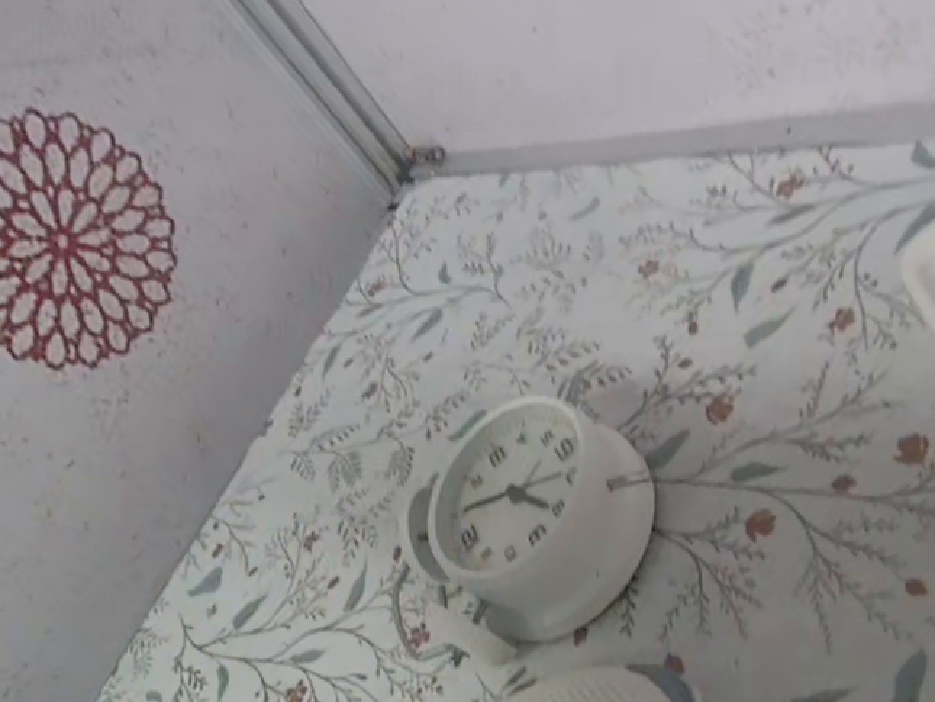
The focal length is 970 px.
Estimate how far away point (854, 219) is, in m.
0.529
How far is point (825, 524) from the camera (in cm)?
44.2
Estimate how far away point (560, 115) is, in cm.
73.7
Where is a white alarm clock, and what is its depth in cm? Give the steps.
Pixel: (532, 522)
Opposite edges: (459, 440), (615, 596)
Apparent size = sqrt((615 - 459)^2 + (596 - 440)^2) = 221 px
Actual size ≈ 12.0 cm
Distance from the camera = focal length * actual size / apparent size = 970 * 12.0 / 221 = 52.7 cm
